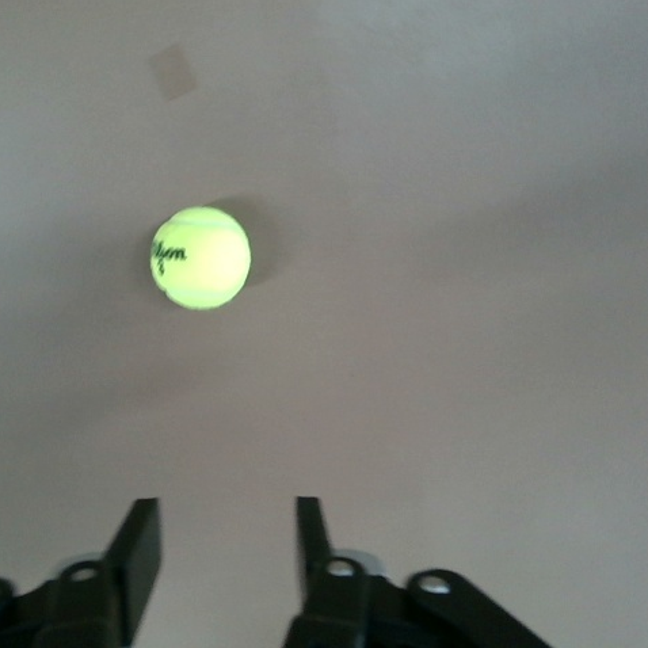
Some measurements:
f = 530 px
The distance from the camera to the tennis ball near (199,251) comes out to 33.1 cm.
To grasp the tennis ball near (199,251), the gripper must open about 6.5 cm.
